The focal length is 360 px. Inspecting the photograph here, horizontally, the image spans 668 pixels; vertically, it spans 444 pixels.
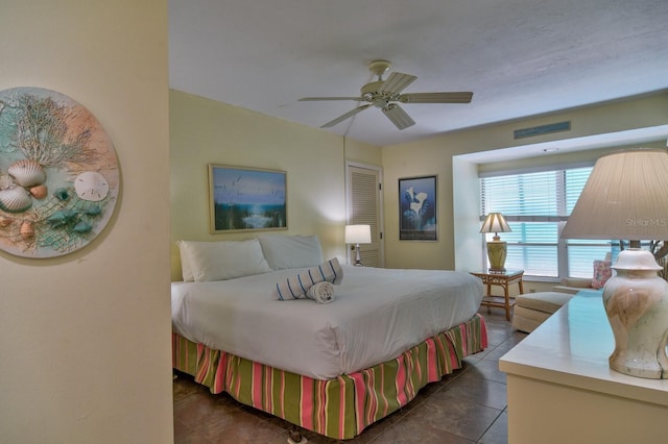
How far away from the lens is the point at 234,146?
12.7 feet

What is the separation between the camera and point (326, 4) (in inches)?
82.9

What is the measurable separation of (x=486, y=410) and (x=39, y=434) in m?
2.40

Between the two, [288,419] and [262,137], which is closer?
[288,419]

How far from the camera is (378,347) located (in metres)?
2.18

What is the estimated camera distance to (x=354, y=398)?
199cm

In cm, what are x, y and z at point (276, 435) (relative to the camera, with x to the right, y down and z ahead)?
(-35, 127, 216)

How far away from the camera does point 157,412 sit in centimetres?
137

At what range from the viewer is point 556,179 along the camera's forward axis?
5.18 m

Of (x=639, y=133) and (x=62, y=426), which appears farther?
(x=639, y=133)

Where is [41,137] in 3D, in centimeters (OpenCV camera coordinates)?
(-91, -27, 113)

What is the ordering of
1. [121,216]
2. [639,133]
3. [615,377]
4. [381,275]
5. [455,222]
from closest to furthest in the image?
[615,377], [121,216], [381,275], [639,133], [455,222]

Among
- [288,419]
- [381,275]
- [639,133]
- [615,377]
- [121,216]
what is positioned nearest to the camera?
[615,377]

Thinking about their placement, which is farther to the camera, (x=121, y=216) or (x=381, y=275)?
(x=381, y=275)

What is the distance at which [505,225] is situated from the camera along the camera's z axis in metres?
5.06

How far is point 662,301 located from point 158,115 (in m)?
1.73

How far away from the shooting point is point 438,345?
2754 millimetres

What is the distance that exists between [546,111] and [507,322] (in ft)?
8.38

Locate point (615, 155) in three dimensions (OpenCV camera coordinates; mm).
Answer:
(833, -196, 1076)

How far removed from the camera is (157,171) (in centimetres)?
139

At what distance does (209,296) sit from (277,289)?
0.59 meters

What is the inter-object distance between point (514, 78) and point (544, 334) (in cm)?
260

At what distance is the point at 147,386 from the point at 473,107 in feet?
12.9
